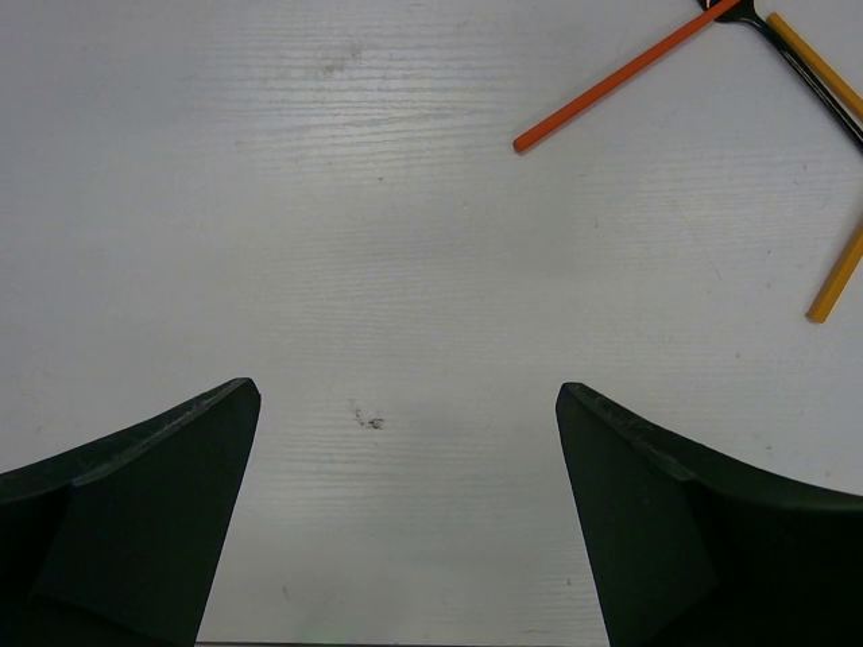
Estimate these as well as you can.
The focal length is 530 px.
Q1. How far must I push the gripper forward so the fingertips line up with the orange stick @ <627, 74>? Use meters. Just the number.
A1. 0.176

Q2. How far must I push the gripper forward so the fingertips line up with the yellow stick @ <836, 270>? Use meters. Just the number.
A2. 0.111

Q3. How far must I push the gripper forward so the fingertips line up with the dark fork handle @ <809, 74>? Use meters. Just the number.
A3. 0.173

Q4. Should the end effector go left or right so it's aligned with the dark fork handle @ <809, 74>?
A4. right

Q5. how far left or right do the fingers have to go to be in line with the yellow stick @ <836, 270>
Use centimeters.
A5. right: 21.3

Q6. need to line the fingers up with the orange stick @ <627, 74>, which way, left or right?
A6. right

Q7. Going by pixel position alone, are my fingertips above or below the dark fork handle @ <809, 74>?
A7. below

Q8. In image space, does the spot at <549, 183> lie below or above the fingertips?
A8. above

